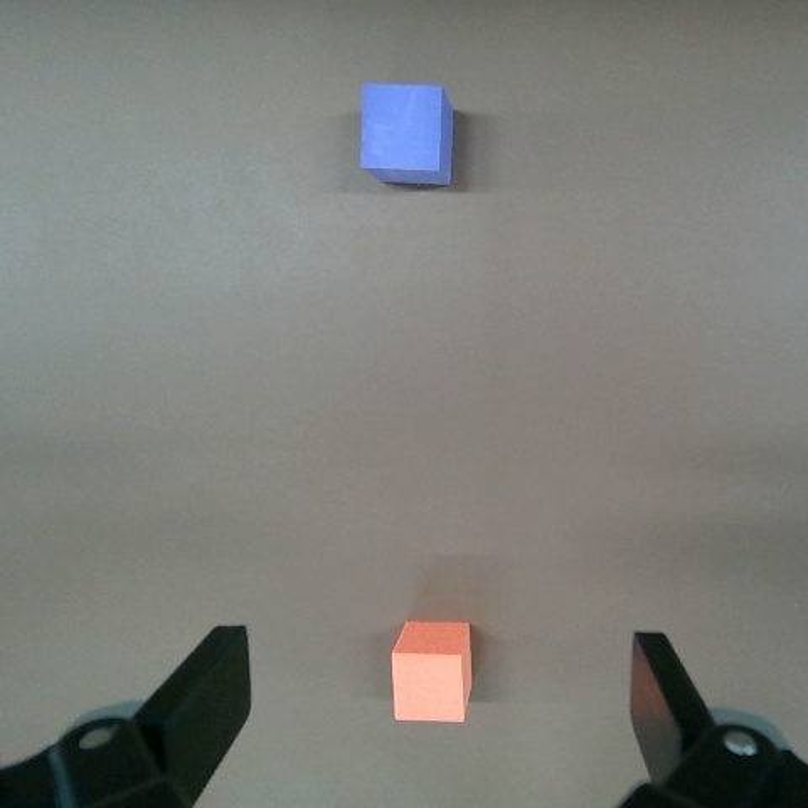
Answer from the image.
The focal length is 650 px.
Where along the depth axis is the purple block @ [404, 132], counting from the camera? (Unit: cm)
47.8 cm

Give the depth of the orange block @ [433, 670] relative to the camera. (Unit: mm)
553 mm

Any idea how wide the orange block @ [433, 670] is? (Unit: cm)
7.0 cm

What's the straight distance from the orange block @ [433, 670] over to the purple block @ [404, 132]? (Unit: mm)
434 mm

